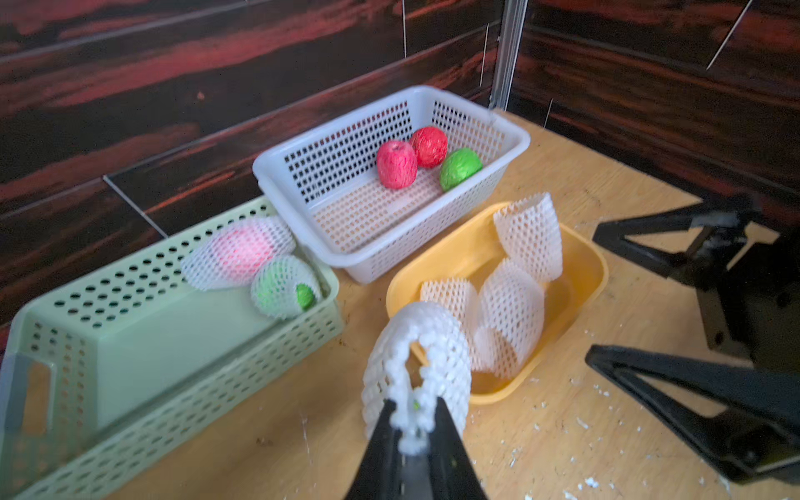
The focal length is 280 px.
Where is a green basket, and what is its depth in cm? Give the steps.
Position in the image: (151, 353)
Opposite edges: (89, 274), (198, 431)
Apparent size = √((198 − 89)² + (431 − 274)²) = 191 px
Real size ≈ 21.5 cm
Depth = focal length × real size / apparent size = 280 × 21.5 / 191 = 31.5 cm
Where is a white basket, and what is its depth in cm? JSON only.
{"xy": [362, 224], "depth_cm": 45.6}
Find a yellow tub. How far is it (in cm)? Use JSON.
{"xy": [468, 254], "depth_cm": 39.9}
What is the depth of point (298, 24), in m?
0.356
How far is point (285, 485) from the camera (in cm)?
26.4
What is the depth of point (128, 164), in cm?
32.5
